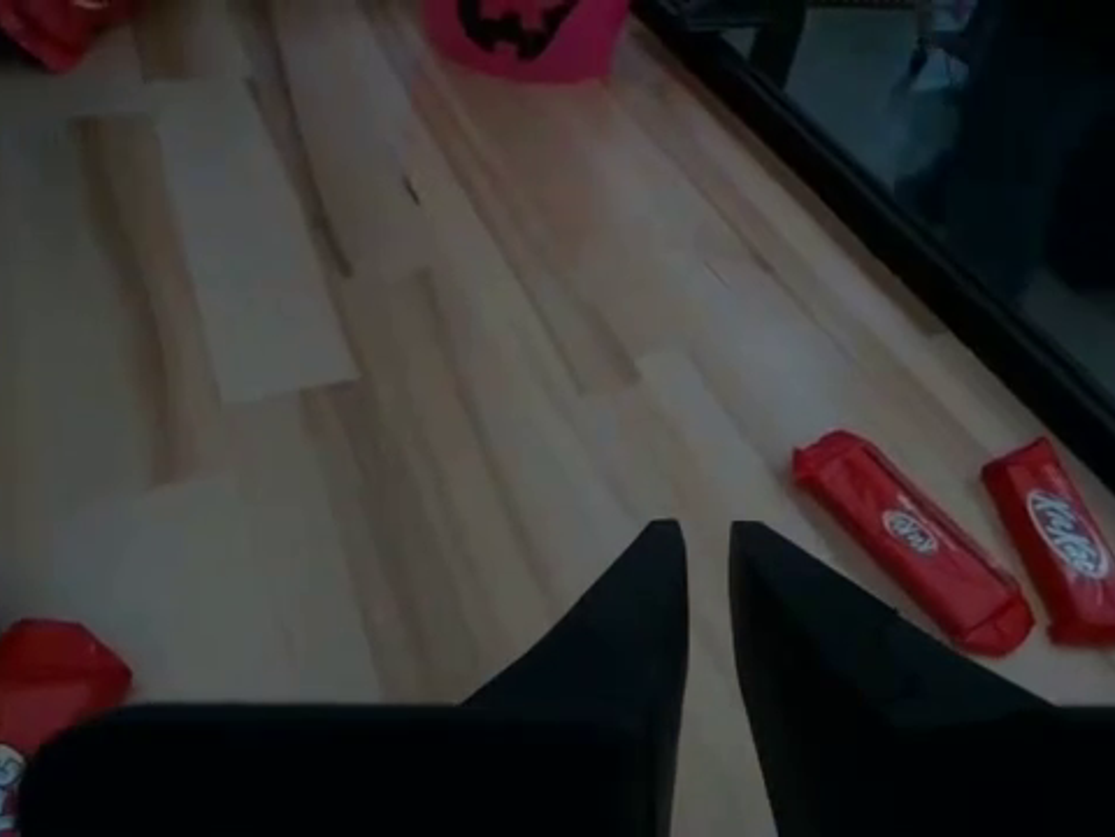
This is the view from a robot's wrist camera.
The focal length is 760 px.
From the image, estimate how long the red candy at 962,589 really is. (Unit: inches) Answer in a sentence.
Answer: The longest measurement of the red candy at 962,589 is around 3.6 inches.
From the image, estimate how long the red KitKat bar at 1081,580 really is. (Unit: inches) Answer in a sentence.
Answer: The longest measurement of the red KitKat bar at 1081,580 is around 2.9 inches.
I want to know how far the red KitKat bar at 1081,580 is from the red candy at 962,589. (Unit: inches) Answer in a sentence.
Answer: Measured point to point, the red KitKat bar at 1081,580 and the red candy at 962,589 are 1.8 inches apart.
